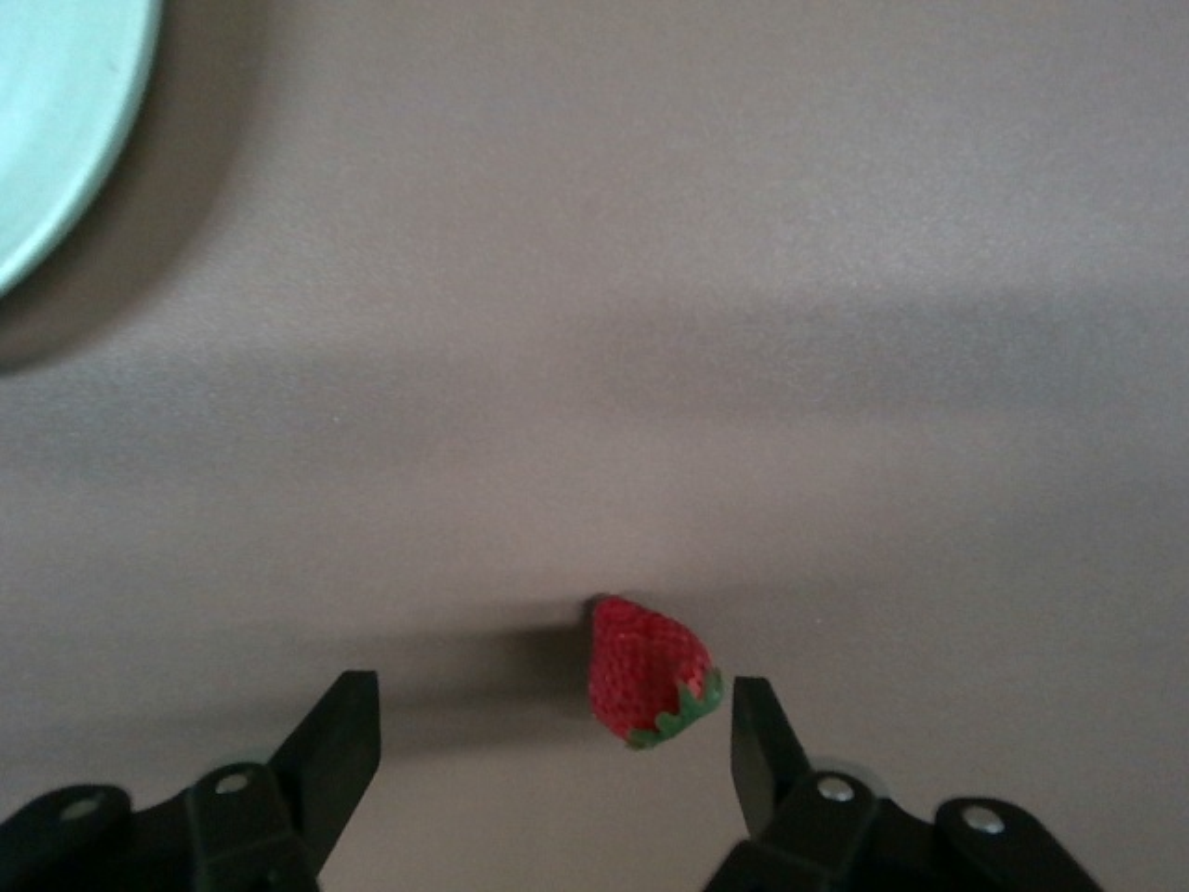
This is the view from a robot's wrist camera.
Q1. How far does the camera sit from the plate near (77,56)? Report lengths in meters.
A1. about 0.149 meters

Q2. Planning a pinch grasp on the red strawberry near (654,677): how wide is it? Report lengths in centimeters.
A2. about 3.2 centimeters

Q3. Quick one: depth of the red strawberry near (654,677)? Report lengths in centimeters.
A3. about 16.4 centimeters

